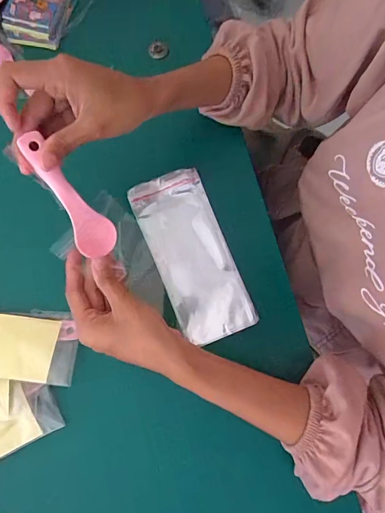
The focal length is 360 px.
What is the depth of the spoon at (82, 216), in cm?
29.3
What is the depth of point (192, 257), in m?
0.374
